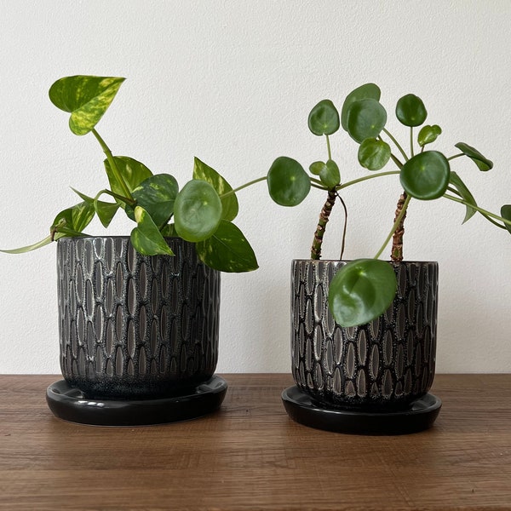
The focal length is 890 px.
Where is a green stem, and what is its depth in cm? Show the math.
Location: (113, 165)
Edge pixels: (93, 128), (131, 200)
Apparent size = √((131 - 93)² + (200 - 128)²) = 81 px
True size ≈ 6.9 cm
Depth = focal length · true size / apparent size = 890 · 6.9 / 81 = 75.8 cm
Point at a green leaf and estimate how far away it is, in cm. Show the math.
Location: (84, 99)
Edge pixels: (57, 107), (123, 80)
Apparent size = √((123 - 57)² + (107 - 80)²) = 71 px
True size ≈ 5.7 cm
Depth = focal length · true size / apparent size = 890 · 5.7 / 71 = 71.5 cm
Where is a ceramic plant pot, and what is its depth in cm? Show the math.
Location: (364, 348)
Edge pixels: (291, 336), (434, 348)
Apparent size = √((434 - 291)² + (348 - 336)²) = 144 px
True size ≈ 11.8 cm
Depth = focal length · true size / apparent size = 890 · 11.8 / 144 = 72.9 cm
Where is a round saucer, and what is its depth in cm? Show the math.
Location: (134, 408)
Edge pixels: (49, 408), (221, 401)
Apparent size = √((221 - 49)² + (408 - 401)²) = 172 px
True size ≈ 14.7 cm
Depth = focal length · true size / apparent size = 890 · 14.7 / 172 = 76.1 cm
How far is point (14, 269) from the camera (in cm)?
100.8
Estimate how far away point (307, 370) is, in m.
0.75
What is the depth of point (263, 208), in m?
1.00
